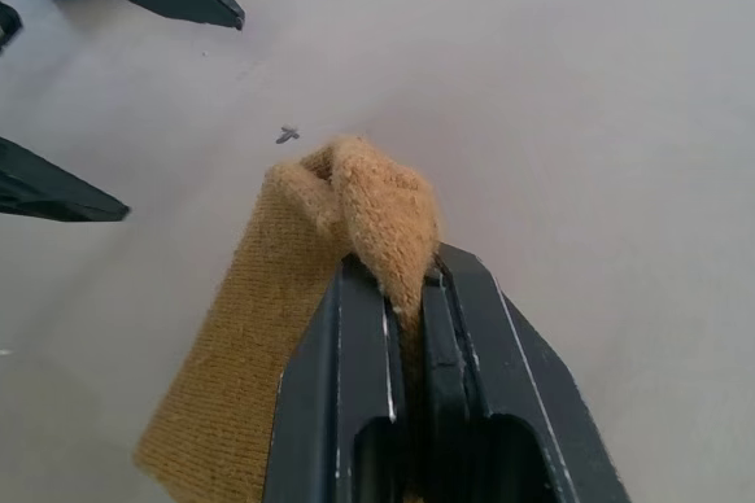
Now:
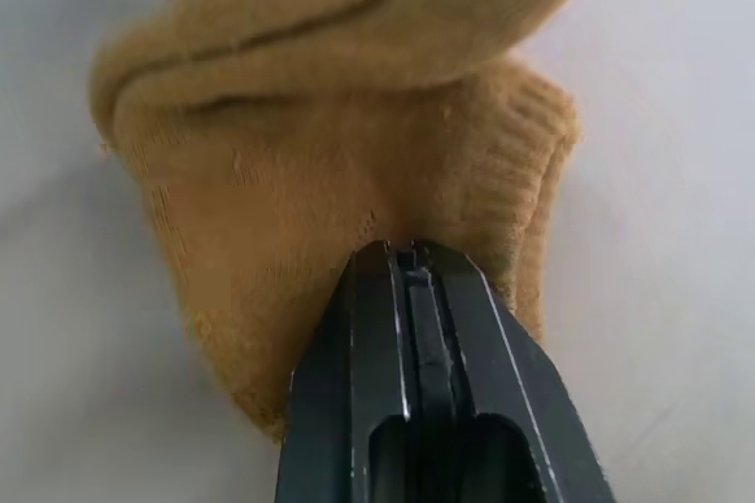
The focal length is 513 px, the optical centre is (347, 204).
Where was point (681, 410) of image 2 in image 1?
[634, 391]
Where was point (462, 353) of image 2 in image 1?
on the gripper
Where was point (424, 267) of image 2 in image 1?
on the gripper
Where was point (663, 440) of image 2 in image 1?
[623, 413]
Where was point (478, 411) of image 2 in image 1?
on the gripper
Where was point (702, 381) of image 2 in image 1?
[648, 368]
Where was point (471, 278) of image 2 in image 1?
on the gripper
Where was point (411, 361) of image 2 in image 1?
on the gripper
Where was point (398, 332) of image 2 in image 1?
on the gripper
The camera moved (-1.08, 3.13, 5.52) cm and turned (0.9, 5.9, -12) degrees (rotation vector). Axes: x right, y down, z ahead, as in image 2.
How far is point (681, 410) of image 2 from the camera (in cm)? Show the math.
In image 1: (634, 391)
Lens distortion: small
With the camera's turn undone = (634, 391) rotated by (-0.9, -5.9, 12) degrees = (527, 439)
Shift in x = 527 − 681 = -154 px
Pixels from centre = 527 − 347 = 180 px
Depth = (focal length × move right − pixels from centre × move ahead) / shift = (513 × (-1.08) − 180 × 5.52) / (-154) = (-554.04 − 993.6) / (-154) = -1547.64 / (-154) = 10.0 cm
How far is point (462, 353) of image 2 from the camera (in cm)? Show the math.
In image 1: it moves with the camera, so can't triangulate
Estimated depth ≈ 6.2 cm
